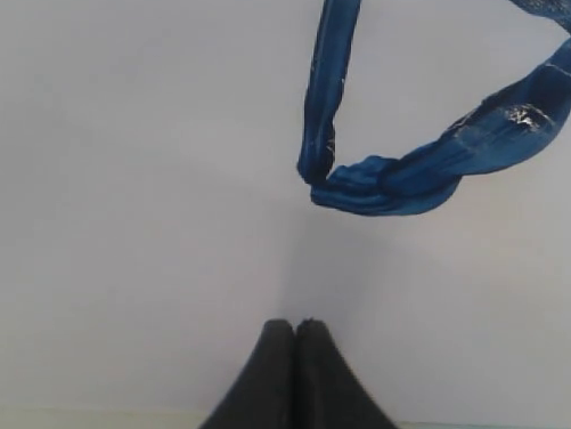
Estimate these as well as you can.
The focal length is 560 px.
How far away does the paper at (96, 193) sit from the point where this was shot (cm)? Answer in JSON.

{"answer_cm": 14.2}

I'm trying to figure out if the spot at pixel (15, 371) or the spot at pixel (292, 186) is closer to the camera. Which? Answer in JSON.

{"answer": "spot at pixel (15, 371)"}

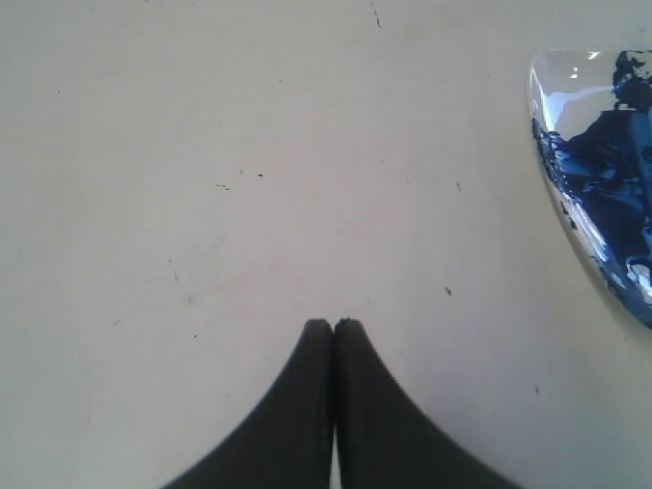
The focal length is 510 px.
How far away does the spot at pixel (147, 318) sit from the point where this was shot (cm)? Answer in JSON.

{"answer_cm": 25.3}

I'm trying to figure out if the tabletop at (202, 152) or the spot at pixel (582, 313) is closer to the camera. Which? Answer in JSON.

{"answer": "spot at pixel (582, 313)"}

